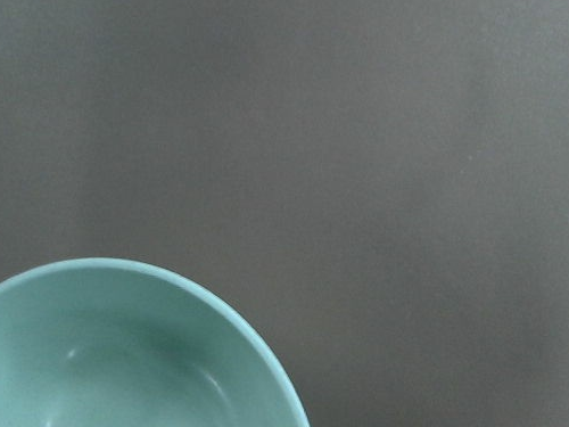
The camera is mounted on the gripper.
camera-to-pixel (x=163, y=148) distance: 21.4 centimeters
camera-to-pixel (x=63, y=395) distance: 19.1 centimeters
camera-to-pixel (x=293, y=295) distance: 20.1 centimeters
